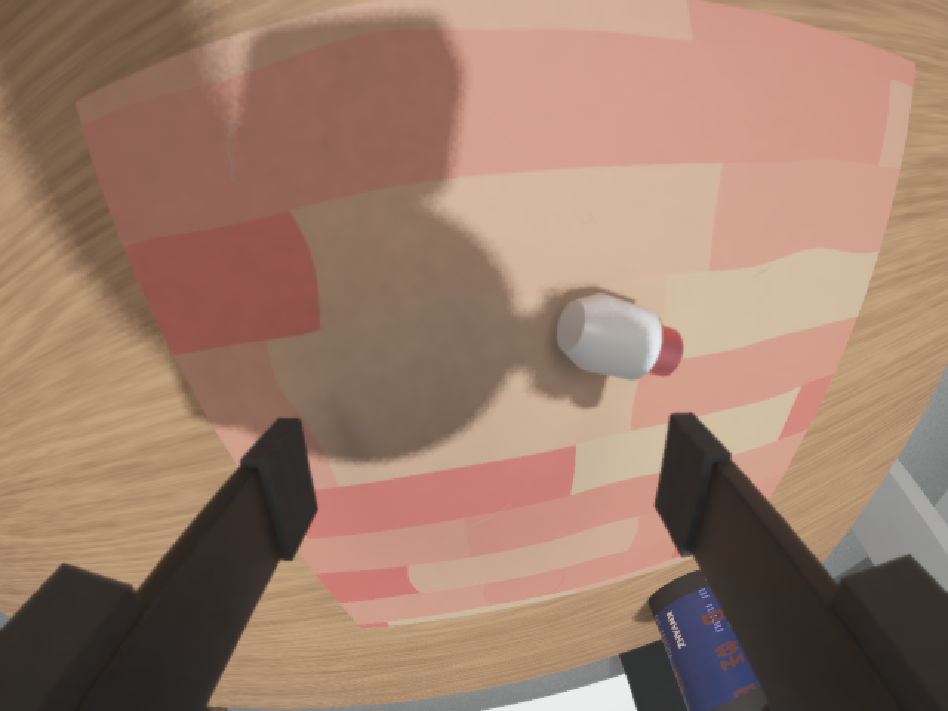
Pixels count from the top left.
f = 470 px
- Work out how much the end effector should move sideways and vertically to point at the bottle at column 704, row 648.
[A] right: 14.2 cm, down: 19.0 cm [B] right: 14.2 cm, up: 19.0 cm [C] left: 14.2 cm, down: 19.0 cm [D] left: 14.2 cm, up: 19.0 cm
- [A]
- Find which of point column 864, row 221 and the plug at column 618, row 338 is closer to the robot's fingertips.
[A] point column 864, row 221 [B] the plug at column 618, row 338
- [B]
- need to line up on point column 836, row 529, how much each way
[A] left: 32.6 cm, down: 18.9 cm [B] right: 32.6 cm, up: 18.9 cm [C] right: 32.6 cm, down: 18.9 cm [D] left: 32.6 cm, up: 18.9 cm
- [C]
